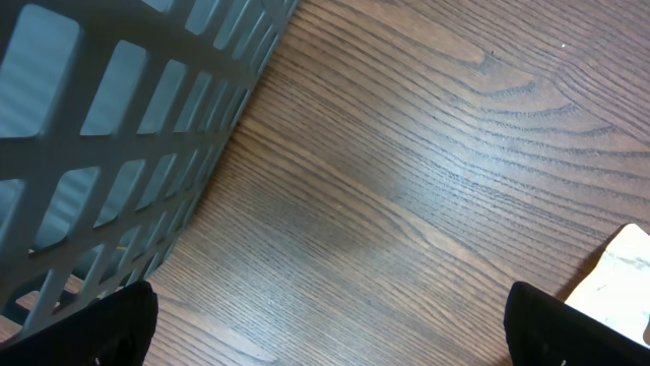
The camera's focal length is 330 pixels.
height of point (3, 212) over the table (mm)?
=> 177 millimeters
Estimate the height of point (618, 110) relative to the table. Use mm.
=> 0 millimeters
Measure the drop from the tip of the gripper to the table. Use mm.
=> 157 millimeters
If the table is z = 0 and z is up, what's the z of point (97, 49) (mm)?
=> 176 millimeters
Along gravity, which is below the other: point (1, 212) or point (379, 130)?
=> point (379, 130)
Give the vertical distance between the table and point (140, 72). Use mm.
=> 156 millimeters
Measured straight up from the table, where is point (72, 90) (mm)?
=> 179 millimeters
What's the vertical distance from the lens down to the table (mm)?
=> 247 millimeters
